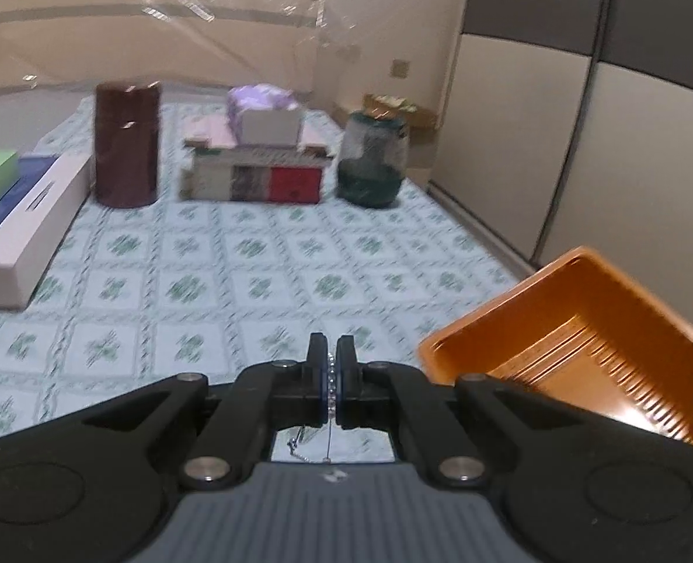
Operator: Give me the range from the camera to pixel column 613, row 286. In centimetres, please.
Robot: Depth: 35.6 cm.
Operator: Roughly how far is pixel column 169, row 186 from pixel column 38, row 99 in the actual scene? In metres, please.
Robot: Estimated: 1.019 m.
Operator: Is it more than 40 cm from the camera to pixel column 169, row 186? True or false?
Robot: True.
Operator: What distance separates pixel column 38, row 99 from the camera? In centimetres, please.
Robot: Around 115.3 cm.
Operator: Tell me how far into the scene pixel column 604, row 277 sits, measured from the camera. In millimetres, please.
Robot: Roughly 366 mm.
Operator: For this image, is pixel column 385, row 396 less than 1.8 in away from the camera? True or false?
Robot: False.
